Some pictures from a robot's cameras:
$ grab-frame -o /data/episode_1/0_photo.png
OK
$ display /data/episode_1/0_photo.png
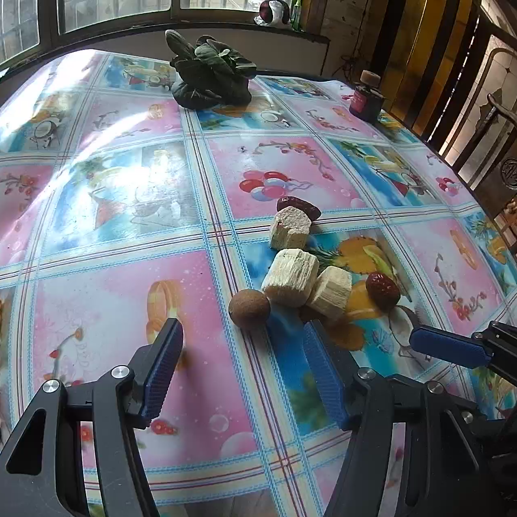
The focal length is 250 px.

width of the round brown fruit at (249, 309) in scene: 0.022 m
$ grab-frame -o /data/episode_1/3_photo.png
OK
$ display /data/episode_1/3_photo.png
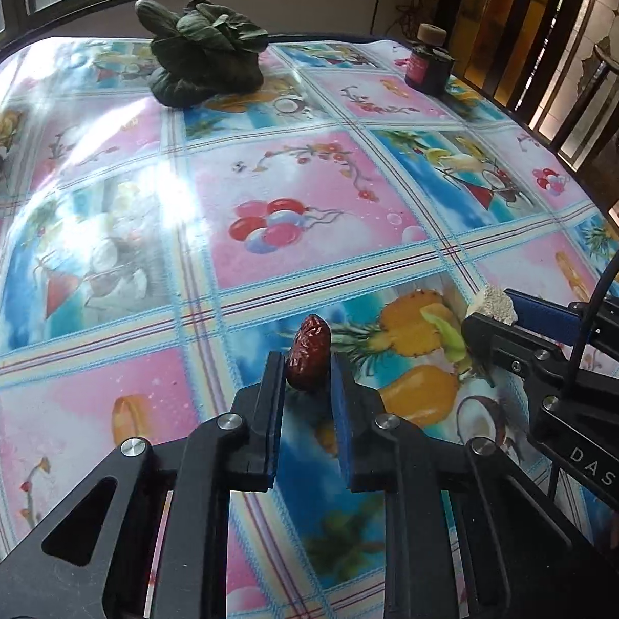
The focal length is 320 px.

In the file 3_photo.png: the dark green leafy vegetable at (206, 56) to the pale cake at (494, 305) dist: 0.318 m
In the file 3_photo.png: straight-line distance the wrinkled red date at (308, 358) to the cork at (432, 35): 0.395 m
